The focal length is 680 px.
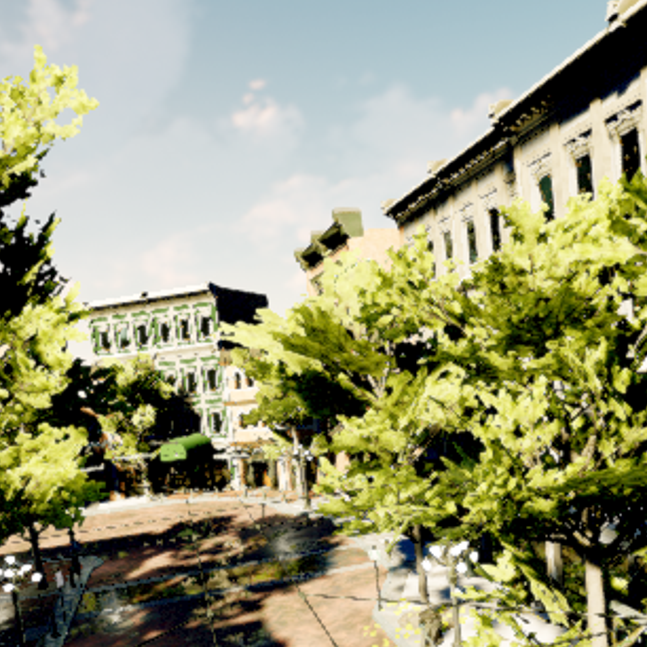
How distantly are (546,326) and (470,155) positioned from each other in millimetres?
12943

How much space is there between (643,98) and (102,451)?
1656 inches

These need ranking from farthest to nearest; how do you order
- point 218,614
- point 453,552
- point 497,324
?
point 218,614 → point 453,552 → point 497,324

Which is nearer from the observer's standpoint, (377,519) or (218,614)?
(377,519)

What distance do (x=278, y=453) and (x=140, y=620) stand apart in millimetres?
17276

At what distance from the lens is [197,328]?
4783 cm

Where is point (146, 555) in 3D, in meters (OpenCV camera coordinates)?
(-8.63, 11.37, 31.47)

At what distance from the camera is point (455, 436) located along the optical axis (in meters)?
25.1

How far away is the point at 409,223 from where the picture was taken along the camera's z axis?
28.0 metres

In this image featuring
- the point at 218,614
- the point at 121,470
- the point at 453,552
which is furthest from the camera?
the point at 121,470

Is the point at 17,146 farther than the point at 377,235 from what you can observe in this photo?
No

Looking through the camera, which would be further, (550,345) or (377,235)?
(377,235)

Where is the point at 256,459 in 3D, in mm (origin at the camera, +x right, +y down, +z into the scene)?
(-4649, 9622, 45669)

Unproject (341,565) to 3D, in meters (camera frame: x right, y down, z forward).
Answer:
(0.71, 9.99, 26.53)

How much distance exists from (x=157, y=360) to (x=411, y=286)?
132 ft

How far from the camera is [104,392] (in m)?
17.8

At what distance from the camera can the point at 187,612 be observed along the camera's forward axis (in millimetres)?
22897

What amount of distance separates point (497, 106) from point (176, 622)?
61.8 ft

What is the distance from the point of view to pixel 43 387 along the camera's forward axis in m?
15.5

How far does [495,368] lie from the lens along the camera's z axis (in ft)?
33.8

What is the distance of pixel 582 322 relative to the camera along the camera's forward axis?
967 centimetres

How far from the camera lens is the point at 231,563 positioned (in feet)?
93.3

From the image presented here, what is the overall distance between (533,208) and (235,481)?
3308 centimetres
